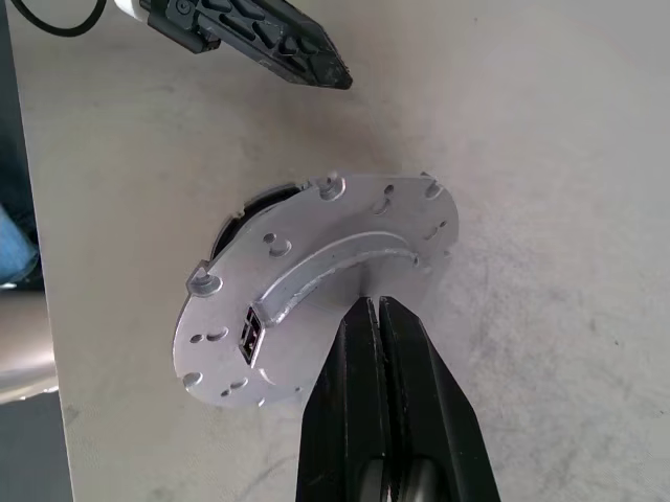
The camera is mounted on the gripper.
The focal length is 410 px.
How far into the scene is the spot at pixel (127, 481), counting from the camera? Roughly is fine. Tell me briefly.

Around 7 inches.

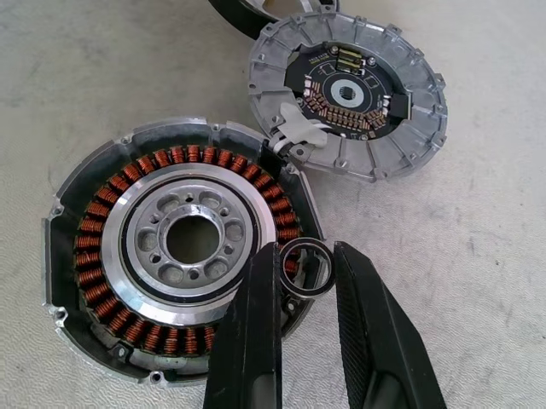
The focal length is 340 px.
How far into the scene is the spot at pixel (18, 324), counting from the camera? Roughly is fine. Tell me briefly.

Around 5 inches.

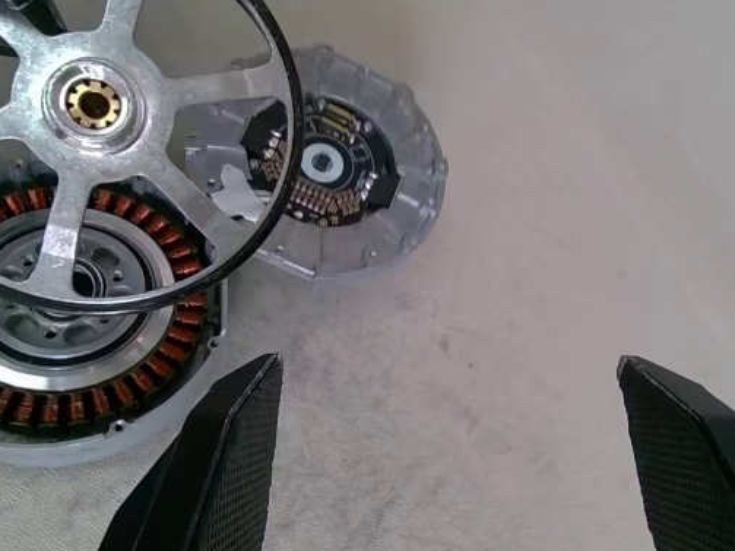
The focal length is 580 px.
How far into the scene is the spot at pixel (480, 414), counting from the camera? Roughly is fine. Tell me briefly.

Around 8 inches.

